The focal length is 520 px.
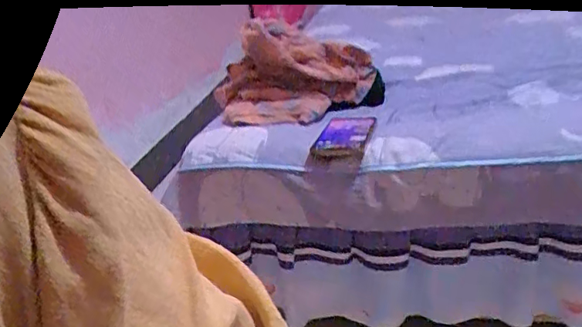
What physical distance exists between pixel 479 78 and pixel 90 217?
0.692 meters

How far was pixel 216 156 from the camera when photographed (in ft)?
2.572

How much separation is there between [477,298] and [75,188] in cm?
73.6

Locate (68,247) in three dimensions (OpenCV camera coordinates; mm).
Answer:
(-74, 28, 173)

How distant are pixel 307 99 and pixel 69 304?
2.538 feet

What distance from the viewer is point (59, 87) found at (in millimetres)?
193

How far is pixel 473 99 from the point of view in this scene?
0.885m

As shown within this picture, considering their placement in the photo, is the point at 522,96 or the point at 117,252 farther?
the point at 522,96

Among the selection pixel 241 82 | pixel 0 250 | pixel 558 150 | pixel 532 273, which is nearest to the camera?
pixel 0 250

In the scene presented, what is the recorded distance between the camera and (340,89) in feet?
3.177

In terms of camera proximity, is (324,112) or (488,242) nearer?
(488,242)

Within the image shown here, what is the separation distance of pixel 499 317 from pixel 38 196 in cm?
77.4

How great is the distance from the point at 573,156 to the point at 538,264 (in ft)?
0.540

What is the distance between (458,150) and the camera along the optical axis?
0.674 meters

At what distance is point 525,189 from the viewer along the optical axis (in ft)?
2.238

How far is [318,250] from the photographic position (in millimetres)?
796

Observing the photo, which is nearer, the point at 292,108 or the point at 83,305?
the point at 83,305

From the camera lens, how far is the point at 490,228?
2.368 ft

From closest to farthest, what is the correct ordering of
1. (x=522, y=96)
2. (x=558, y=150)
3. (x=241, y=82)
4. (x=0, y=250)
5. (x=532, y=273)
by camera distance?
(x=0, y=250) → (x=558, y=150) → (x=532, y=273) → (x=522, y=96) → (x=241, y=82)

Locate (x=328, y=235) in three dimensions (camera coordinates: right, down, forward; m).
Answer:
(0.057, 0.109, 0.785)

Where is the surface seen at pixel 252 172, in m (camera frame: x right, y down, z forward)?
(-0.058, 0.013, 0.778)

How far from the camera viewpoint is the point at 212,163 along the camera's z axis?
78.8 centimetres

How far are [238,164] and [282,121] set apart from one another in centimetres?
13.8
